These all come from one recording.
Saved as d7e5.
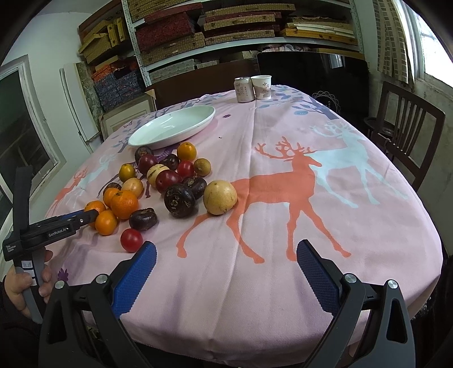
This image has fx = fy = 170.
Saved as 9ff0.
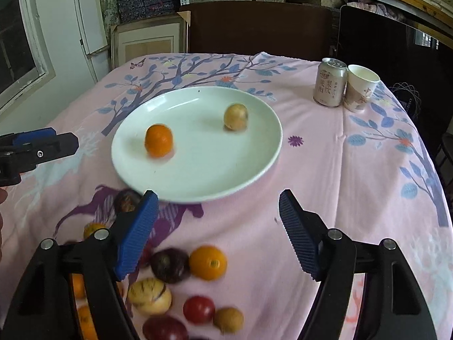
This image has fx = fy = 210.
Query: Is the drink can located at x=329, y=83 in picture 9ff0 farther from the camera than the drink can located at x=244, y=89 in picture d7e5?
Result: Nope
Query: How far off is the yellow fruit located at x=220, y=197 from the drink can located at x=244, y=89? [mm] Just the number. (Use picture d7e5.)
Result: 489
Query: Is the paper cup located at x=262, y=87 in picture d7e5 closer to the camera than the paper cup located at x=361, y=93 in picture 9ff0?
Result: Nope
